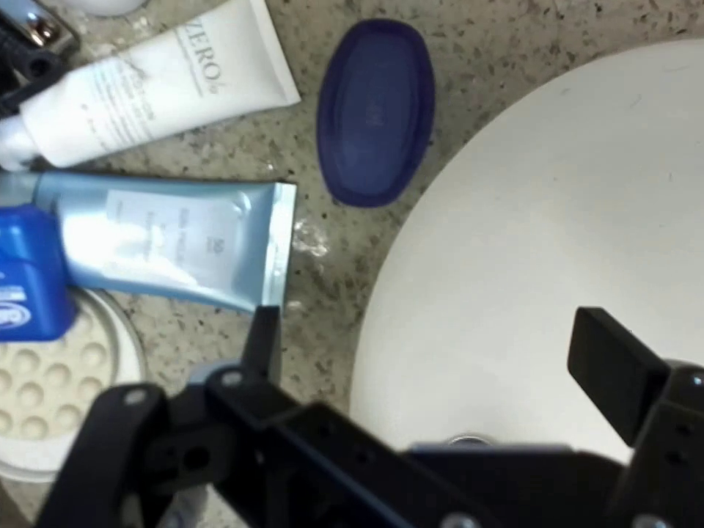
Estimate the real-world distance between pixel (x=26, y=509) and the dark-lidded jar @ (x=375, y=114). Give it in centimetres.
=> 22.5
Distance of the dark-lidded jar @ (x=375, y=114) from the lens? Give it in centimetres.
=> 15.9
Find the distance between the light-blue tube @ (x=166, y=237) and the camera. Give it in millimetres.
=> 201
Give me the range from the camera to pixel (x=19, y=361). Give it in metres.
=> 0.209
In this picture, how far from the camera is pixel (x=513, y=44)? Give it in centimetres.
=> 21.2
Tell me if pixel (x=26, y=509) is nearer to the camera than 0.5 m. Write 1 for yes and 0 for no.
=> 1
